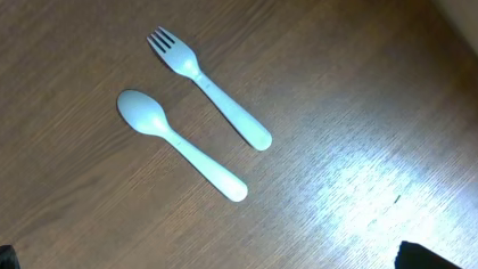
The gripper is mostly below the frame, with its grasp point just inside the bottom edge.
- left/right distance from the fingertips to the white spoon @ 141,111
(in centimeters)
- 5.6 centimeters to the left.
- What's the depth to the fork @ 170,47 (centimeters)?
- 35.2 centimeters.
- How far is the white spoon @ 141,111 beyond where the jaws currently end, along the gripper axis (centimeters)?
- 25.7 centimeters.
- Where does the fork @ 170,47 sit laterally compared with the fingertips (centimeters)?
- 2.9 centimeters to the left.
